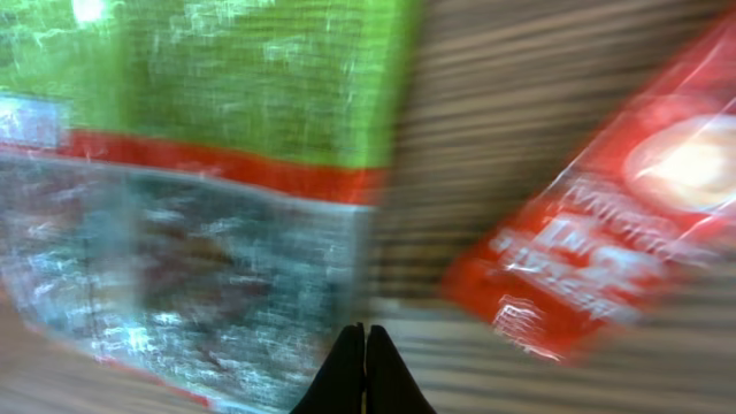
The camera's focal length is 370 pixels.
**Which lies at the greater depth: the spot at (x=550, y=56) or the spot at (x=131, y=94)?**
I think the spot at (x=131, y=94).

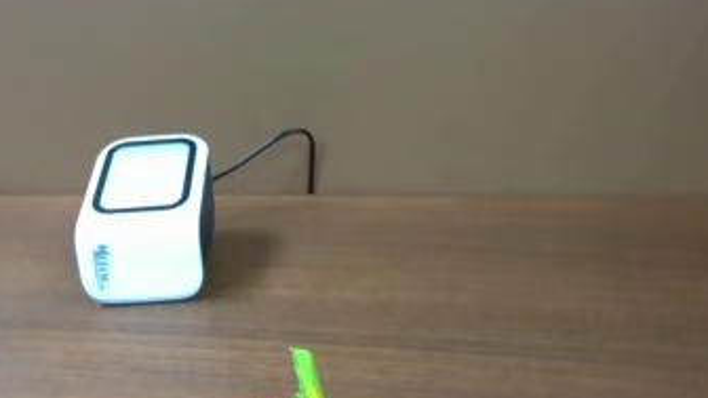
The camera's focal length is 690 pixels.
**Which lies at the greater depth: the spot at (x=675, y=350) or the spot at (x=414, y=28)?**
I think the spot at (x=414, y=28).

